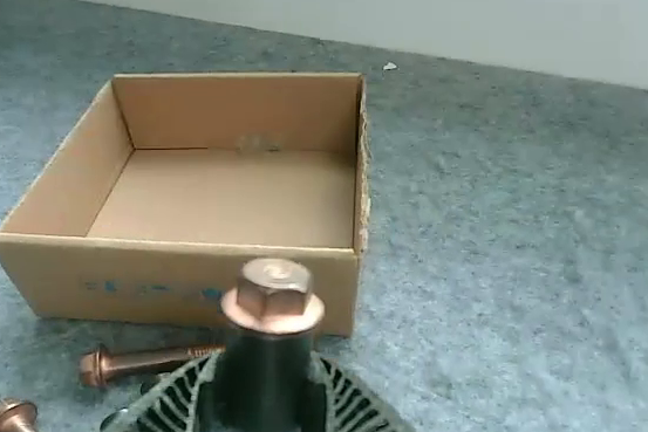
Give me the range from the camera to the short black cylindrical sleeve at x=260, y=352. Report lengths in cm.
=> Close to 10.3cm.
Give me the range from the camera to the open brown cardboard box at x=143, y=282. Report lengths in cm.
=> Close to 23.1cm.
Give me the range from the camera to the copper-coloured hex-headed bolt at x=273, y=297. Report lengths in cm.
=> Close to 10.0cm.
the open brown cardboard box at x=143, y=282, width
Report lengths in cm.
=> Close to 16.0cm.
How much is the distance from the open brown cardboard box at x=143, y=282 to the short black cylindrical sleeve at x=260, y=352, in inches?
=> roughly 5.6in
